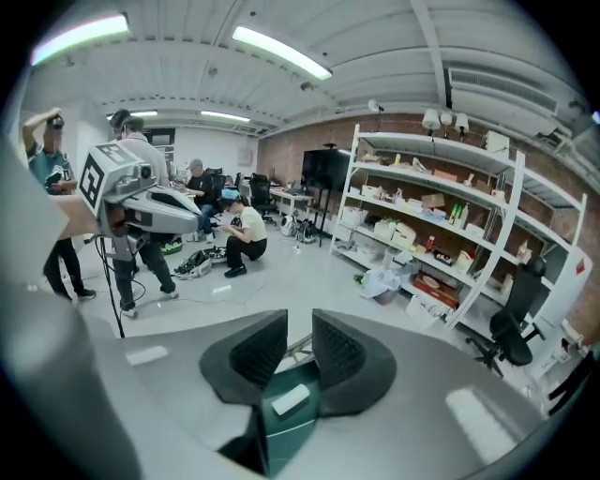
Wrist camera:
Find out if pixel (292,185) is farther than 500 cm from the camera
No

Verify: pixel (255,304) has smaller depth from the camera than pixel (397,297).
Yes

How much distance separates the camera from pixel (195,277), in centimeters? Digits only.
131

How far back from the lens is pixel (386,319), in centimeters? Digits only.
121

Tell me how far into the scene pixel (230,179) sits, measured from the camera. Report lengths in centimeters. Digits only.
443

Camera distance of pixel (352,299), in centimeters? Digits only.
144

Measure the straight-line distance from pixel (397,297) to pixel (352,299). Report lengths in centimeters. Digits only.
66

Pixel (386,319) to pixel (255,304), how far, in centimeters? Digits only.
132

